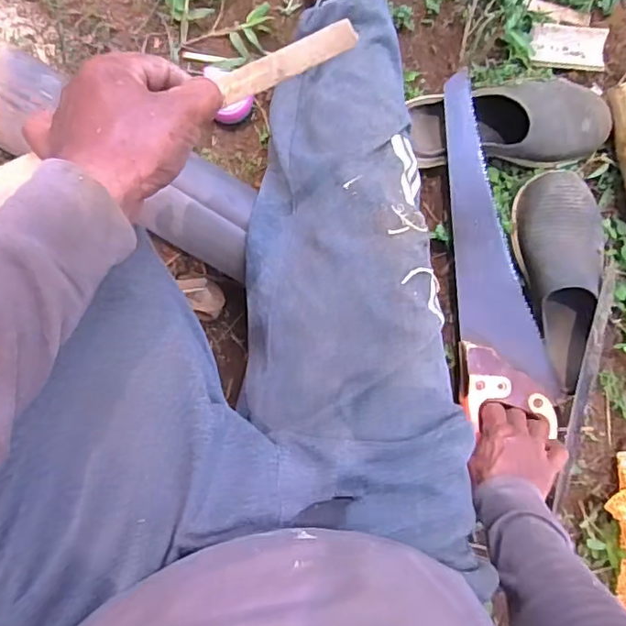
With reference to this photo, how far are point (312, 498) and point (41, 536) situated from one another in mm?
182

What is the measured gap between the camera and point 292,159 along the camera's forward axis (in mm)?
574

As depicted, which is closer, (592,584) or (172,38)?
(592,584)

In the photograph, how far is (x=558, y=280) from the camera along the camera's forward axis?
2.033ft

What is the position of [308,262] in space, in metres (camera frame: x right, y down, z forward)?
(-0.004, -0.047, 0.510)

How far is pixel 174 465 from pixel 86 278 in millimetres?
157

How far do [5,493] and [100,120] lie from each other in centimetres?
23.7

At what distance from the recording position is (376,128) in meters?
0.545

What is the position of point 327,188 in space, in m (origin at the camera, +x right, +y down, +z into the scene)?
(0.014, -0.119, 0.519)

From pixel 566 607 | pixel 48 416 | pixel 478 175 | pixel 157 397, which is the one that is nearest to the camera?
pixel 48 416

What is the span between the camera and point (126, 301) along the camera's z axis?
1.204 feet

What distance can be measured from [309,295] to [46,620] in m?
0.296

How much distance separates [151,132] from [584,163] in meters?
0.602

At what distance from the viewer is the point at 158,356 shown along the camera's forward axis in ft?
1.250

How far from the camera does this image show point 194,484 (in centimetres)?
38.3

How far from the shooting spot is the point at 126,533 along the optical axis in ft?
1.163

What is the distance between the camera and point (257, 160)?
67.3 centimetres

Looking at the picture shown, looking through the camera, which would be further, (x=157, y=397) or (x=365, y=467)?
(x=365, y=467)

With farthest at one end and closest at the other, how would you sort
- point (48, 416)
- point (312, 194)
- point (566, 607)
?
point (312, 194)
point (566, 607)
point (48, 416)

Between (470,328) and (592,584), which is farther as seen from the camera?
(470,328)

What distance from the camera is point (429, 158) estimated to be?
0.657m

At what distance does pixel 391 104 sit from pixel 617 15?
37.2 centimetres

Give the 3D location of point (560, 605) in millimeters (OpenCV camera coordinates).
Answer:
(185, 218, 416)
